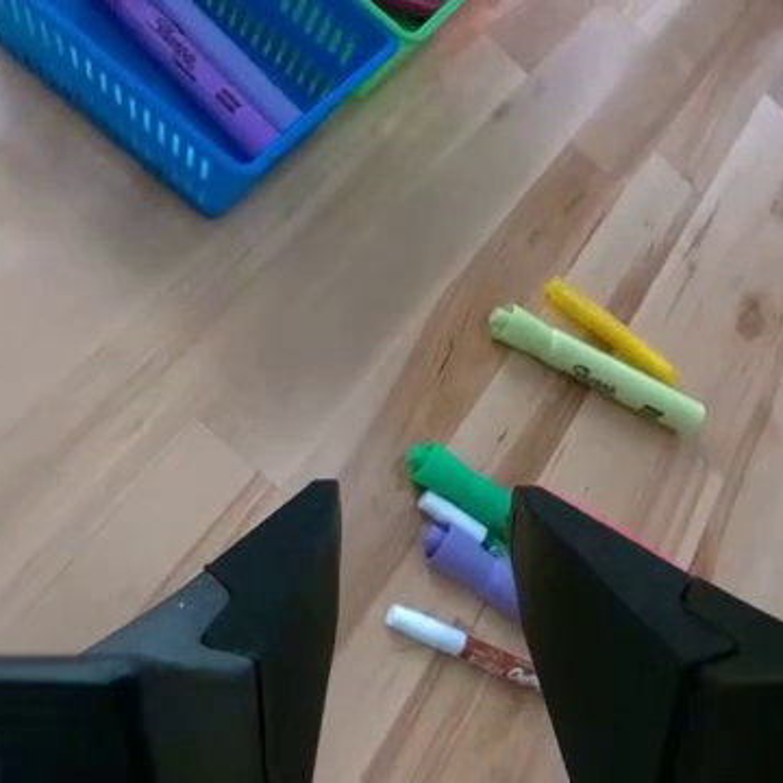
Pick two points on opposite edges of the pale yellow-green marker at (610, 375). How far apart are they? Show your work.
Actual size ~ 12.1 cm
Edge pixels: (492, 314), (700, 422)
Size in the image = sqrt((700 - 492)**2 + (422 - 314)**2) = 234 px
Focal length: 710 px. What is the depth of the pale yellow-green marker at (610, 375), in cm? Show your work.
Depth = focal length * actual size / size in the image = 710 * 12.1 / 234 = 36.7 cm
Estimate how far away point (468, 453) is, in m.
0.32
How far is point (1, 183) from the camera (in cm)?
27.8
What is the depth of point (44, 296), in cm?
27.0
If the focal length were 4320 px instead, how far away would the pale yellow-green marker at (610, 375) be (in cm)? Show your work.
Depth = focal length * actual size / size in the image = 4320 * 12.1 / 234 = 223.4 cm
